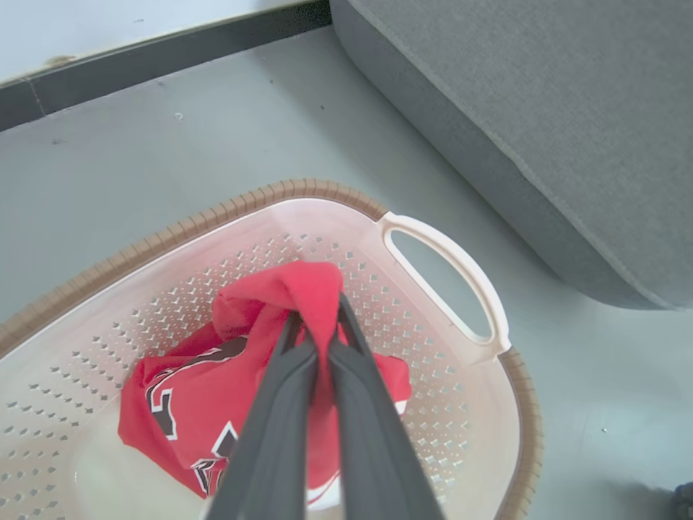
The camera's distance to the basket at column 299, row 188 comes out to 22.2 centimeters.
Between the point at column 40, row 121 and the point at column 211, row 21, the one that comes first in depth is the point at column 40, row 121.
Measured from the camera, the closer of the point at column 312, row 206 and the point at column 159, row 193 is the point at column 312, row 206.
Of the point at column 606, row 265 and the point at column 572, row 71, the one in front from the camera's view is the point at column 572, row 71.
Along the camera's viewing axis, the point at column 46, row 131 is 34.3 centimeters out.
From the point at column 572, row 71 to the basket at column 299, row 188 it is 25.0 centimeters.
